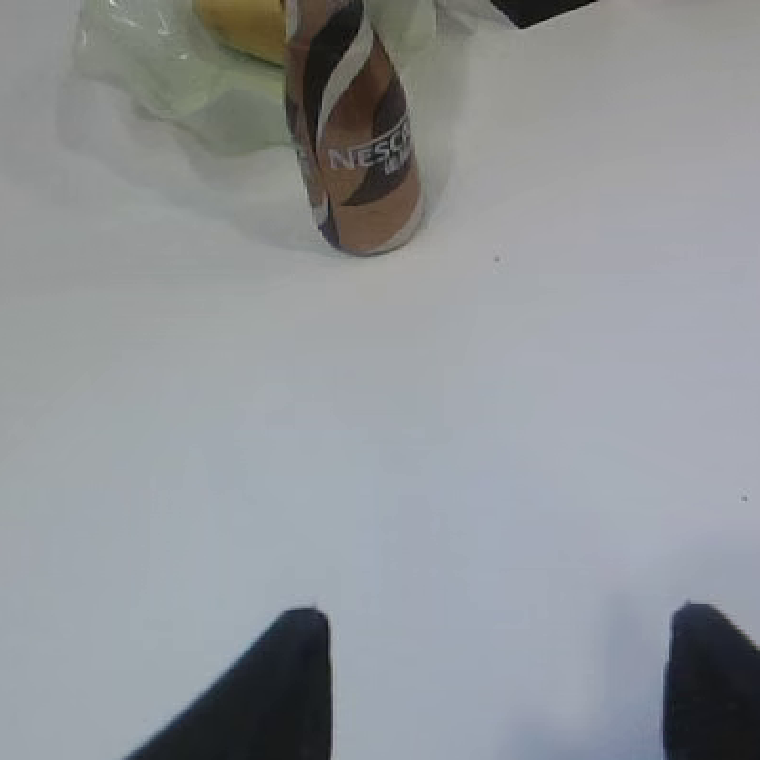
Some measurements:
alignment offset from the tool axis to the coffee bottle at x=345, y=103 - left 6.4 cm, then up 5.7 cm
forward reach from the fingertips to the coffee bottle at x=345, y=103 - 33.9 cm
